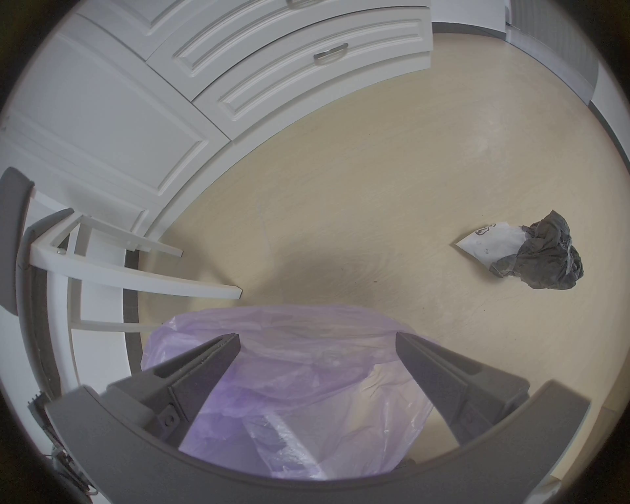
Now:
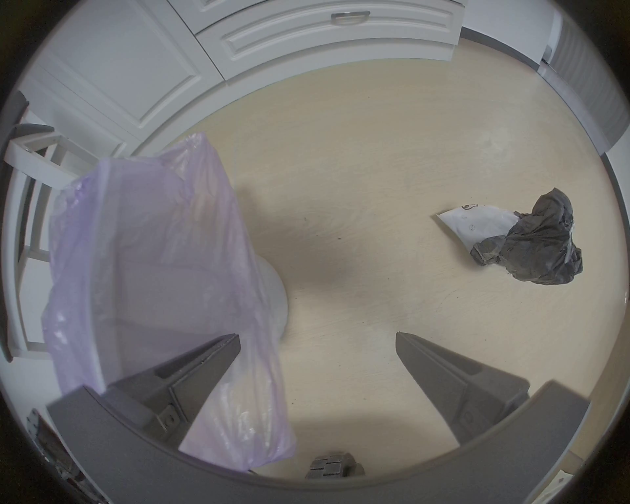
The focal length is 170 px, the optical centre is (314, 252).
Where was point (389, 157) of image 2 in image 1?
[403, 195]
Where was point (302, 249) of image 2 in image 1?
[345, 296]
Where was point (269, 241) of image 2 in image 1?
[315, 293]
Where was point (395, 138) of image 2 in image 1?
[404, 175]
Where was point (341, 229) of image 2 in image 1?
[375, 273]
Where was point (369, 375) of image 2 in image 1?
[419, 390]
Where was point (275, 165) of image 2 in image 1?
[303, 222]
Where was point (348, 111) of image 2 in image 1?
[355, 154]
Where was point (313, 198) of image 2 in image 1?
[345, 248]
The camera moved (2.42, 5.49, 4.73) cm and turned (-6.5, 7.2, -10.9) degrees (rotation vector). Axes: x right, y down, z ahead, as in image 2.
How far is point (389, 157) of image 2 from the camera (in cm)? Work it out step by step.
Same point in image 1: (403, 195)
Lens distortion: too large to triangulate
Depth ≈ 26.6 cm
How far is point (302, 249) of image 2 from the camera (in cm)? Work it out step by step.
Same point in image 1: (345, 296)
Lens distortion: small
Without the rotation = (345, 296) rotated by (6.5, -7.2, 10.9) degrees = (316, 278)
Disparity in y = 278 - 249 = 29 px
Pixels from centre = 278 - 252 = 26 px
Depth = (focal length × move down - pixels from centre × move ahead) / disparity = (170 × 5.49 - 26 × 4.73) / 29 = (933.3 - 122.98) / 29 = 810.32 / 29 = 27.9 cm
